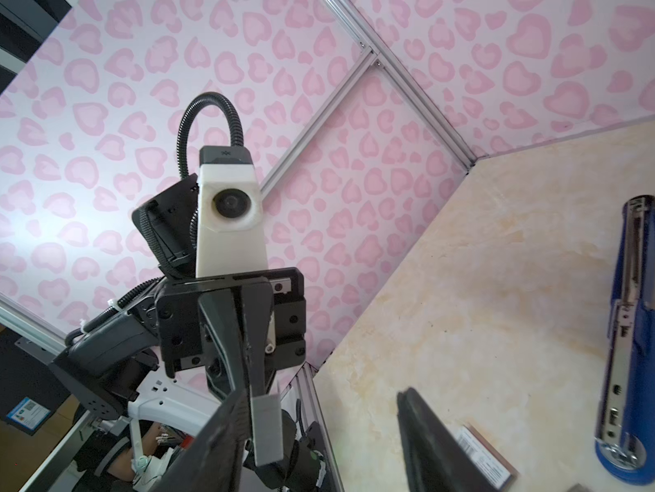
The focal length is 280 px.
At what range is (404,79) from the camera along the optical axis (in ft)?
2.427

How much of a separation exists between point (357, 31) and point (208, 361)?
0.792 metres

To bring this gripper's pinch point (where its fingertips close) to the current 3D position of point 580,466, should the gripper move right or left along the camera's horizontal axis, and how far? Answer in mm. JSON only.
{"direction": "right", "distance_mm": 235}

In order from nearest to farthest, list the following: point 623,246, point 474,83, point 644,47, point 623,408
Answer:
point 623,408, point 623,246, point 644,47, point 474,83

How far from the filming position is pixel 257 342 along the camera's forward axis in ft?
0.492

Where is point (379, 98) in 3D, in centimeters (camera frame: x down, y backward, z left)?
(-37.9, -76.4, -14.2)

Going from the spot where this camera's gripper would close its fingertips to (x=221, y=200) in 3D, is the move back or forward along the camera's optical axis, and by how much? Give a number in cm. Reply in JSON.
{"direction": "forward", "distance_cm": 6.6}

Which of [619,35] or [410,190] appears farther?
[410,190]

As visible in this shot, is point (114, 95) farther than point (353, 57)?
No

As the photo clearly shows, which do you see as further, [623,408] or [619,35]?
[619,35]

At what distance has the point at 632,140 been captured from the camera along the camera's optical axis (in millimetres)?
430

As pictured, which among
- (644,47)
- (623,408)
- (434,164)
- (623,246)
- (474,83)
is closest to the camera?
(623,408)

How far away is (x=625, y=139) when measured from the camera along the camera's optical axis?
439mm

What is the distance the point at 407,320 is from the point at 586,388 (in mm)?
300

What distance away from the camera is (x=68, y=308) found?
664 millimetres

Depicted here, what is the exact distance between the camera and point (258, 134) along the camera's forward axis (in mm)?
710

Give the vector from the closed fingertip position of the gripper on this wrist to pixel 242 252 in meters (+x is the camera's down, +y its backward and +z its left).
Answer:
(-0.046, -0.095, 0.056)

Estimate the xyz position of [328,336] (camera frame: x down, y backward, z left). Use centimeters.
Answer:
(25.1, -81.6, -0.1)

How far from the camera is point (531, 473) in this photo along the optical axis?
0.915 feet

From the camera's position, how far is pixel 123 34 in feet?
2.036

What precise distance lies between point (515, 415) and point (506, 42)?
581 mm

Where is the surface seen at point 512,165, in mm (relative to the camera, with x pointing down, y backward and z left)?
(-169, -627, -412)

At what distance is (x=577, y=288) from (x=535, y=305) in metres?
0.050

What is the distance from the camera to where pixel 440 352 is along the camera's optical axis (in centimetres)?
45.6

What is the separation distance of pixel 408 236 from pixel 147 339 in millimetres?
701

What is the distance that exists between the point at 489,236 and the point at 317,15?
0.651m

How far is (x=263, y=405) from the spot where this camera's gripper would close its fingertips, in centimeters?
3.9
